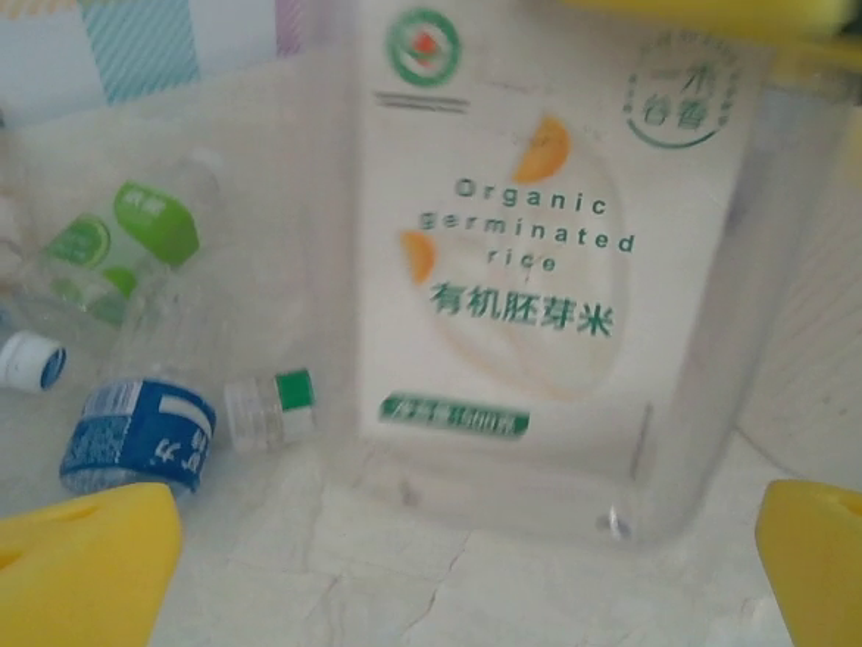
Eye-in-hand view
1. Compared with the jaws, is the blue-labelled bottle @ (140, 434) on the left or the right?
left
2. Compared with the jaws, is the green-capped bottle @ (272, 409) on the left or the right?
left
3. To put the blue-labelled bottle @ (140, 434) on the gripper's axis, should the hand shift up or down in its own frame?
down
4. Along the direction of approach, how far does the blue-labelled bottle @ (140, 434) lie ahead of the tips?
14.8 cm
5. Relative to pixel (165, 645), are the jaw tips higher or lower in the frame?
higher
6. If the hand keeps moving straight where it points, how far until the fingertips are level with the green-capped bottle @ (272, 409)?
18.7 cm
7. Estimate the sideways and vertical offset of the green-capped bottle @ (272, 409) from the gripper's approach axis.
10.3 cm left; 12.1 cm down
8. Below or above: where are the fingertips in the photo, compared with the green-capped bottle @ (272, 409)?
below
